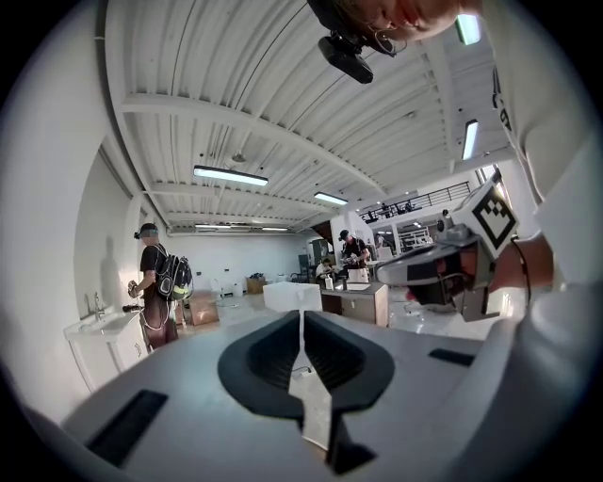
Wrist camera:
1. is the camera less than 600 centimetres away from the spot at (x=409, y=168)
Yes or no?
Yes
2. Which one is more distant from the lens: the spot at (x=180, y=281) or the spot at (x=351, y=291)?
The spot at (x=351, y=291)
3. How much distance separates the camera from the spot at (x=208, y=196)? I need it in cm.
281 centimetres
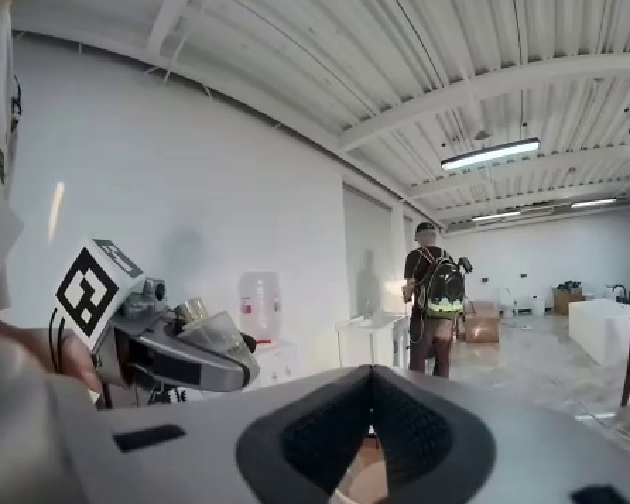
4. is the camera less than 100 centimetres away from the spot at (x=336, y=68)
Yes or no?
No
5. Which one is more distant from the lens: the spot at (x=509, y=160) or the spot at (x=567, y=219)?
The spot at (x=567, y=219)
6. How much distance separates the camera from the spot at (x=464, y=122)? I need it in cm.
191 centimetres
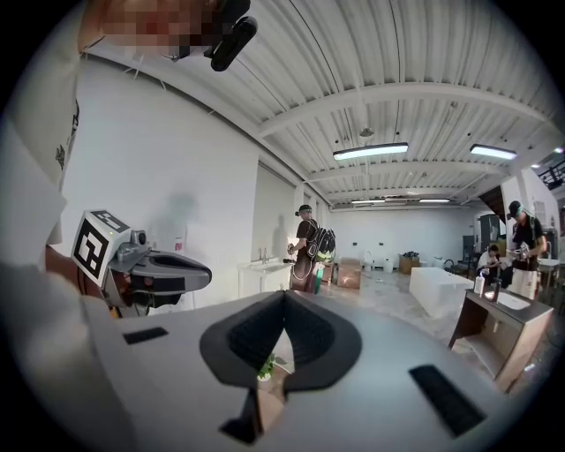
7. is the camera less than 80 centimetres away from the spot at (x=198, y=251)
Yes or no?
No
8. Which one is more distant from the lens: the spot at (x=331, y=282) or the spot at (x=249, y=241)?
The spot at (x=331, y=282)
9. How much distance separates the camera from the spot at (x=277, y=244)? I need it in cm.
293 centimetres
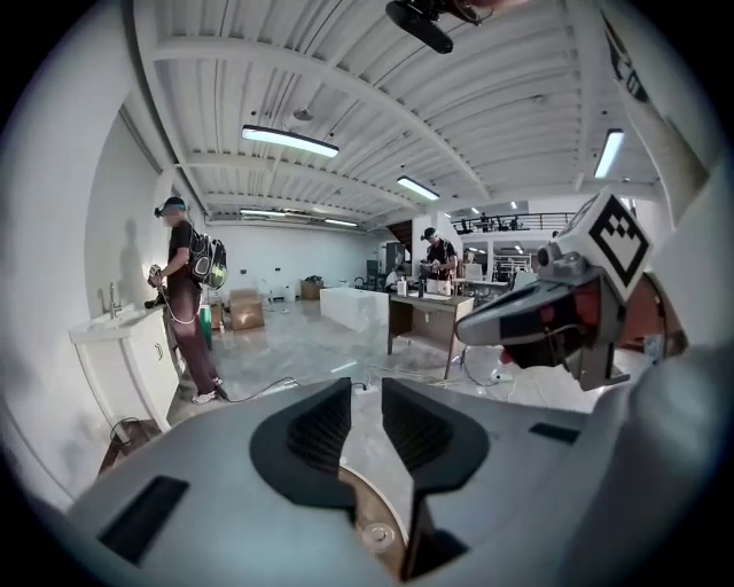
10. is the camera less than 1000 centimetres away from the spot at (x=294, y=243)
Yes or no?
Yes
11. Which one is more distant from the lens: the spot at (x=352, y=139) or the spot at (x=248, y=210)?
The spot at (x=248, y=210)
12. How much distance separates the camera from the spot at (x=298, y=187)? I need it in cm.
370 centimetres
